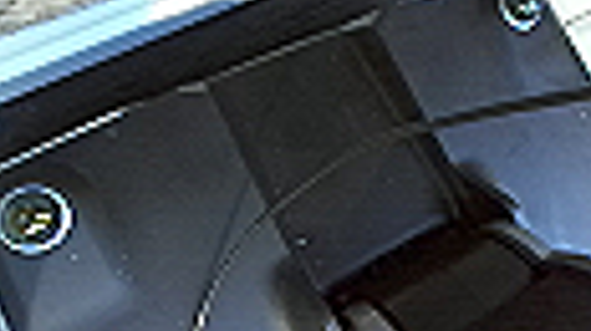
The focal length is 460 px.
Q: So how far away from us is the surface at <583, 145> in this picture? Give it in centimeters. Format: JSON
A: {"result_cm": 51.8}
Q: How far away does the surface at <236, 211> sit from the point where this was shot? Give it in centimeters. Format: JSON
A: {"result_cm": 42.3}
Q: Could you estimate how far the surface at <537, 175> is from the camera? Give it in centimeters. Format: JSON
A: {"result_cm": 49.5}
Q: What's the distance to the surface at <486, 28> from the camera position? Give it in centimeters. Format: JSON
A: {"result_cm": 52.6}
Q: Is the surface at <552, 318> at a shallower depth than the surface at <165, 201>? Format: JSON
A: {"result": true}
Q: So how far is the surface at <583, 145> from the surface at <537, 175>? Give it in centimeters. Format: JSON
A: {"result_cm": 7.9}
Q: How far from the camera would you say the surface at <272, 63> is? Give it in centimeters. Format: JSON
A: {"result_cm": 51.8}
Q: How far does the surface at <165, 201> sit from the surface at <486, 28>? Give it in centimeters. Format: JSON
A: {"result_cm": 40.4}
